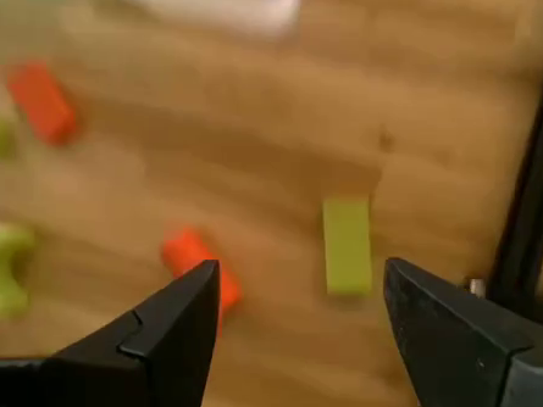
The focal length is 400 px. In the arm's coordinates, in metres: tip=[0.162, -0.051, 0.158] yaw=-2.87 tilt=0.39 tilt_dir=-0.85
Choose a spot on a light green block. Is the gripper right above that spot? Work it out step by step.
Light green block: at (347, 211)
Going straight down, the gripper lands at: (327, 233)
Offset right in the image ≈ 0.013 m
Offset up in the image ≈ 0.015 m
Image right, in the arm's axes = (cos(yaw), sin(yaw)) = (cos(-2.87), sin(-2.87)) = (-0.963, -0.268)
Image up, in the arm's axes = (-sin(yaw), cos(yaw)) = (0.268, -0.963)
Move = offset right × image right + offset up × image up = 0.013 × (-0.963, -0.268) + 0.015 × (0.268, -0.963) = (-0.008, -0.018) m
Goal = tip + move = (0.162, -0.051) + (-0.008, -0.018) = (0.154, -0.069) m
Length of the move = √((-0.008)² + (-0.018)²) = 0.01970 m
Lined up (within 0.02 m)? 0.01970 < 0.02, so yes
